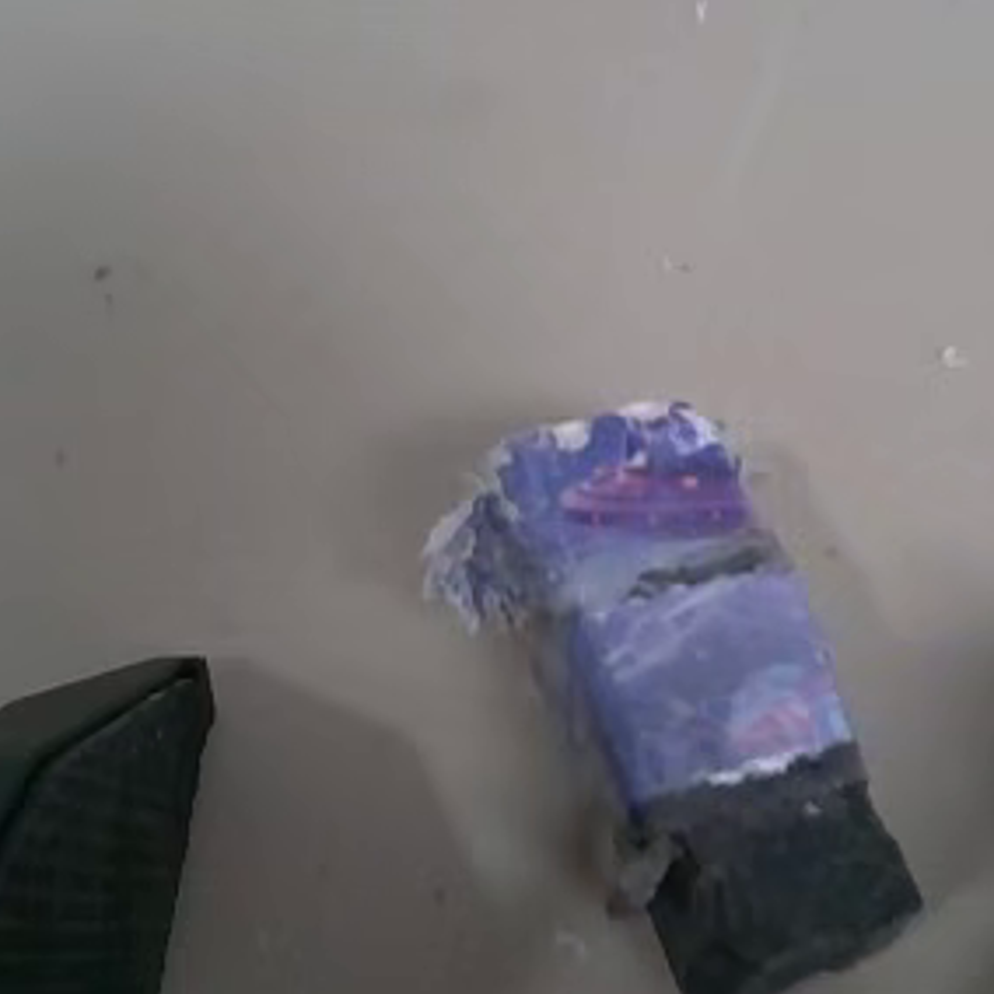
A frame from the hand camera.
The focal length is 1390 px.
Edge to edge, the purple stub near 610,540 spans 0.019 m.
